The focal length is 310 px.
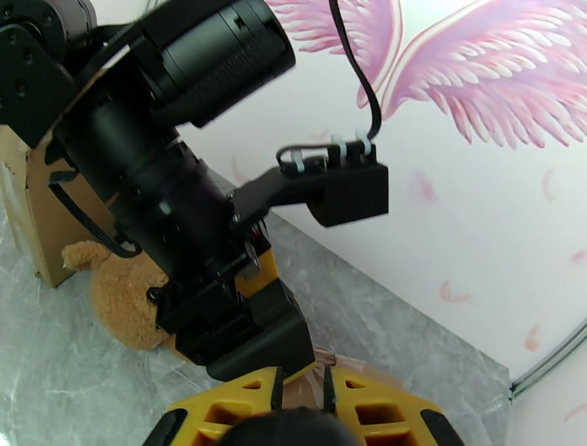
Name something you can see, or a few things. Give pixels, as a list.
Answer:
- dark handle (293,428)

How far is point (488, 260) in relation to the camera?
457mm

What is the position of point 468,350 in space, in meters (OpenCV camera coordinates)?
(0.331, 0.252, 0.505)

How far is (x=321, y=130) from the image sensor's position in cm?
52.1

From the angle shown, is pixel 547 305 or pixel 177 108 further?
pixel 547 305

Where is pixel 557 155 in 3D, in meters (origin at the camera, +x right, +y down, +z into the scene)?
(0.400, -0.104, 0.341)

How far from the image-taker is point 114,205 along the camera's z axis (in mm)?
128

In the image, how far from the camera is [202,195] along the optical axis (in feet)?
0.477

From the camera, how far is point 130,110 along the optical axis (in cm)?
11.6

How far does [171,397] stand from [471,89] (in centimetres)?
57.3

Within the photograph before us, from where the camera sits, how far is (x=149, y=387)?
10.90 inches

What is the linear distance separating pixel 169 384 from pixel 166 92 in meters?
0.313

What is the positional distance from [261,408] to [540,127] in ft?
1.655

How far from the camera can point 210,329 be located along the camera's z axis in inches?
5.43

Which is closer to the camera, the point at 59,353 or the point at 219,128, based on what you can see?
the point at 59,353

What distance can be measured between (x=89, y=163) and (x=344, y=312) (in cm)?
44.0

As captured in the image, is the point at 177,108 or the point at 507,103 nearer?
the point at 177,108

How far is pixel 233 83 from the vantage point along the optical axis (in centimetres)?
11.6
